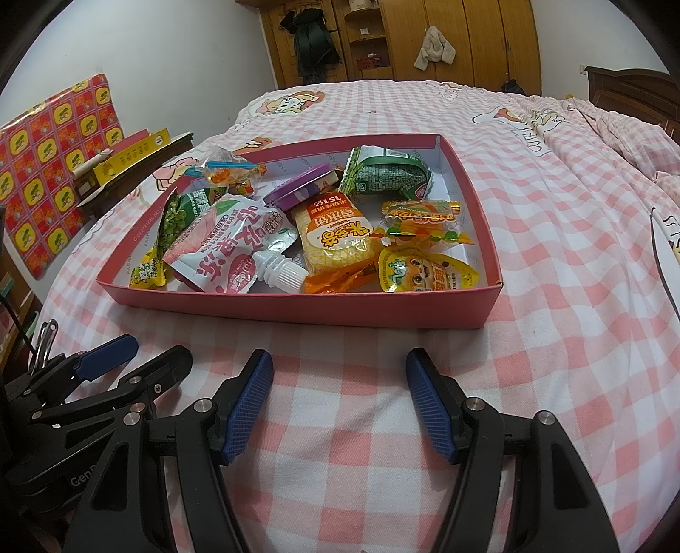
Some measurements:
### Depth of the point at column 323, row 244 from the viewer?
Estimated at 5.1 inches.

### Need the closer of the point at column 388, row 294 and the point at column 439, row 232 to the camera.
The point at column 388, row 294 is nearer the lens.

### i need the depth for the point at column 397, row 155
The point at column 397, row 155 sits about 6.3 inches away.

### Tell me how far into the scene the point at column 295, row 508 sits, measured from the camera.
Looks like 2.8 inches.

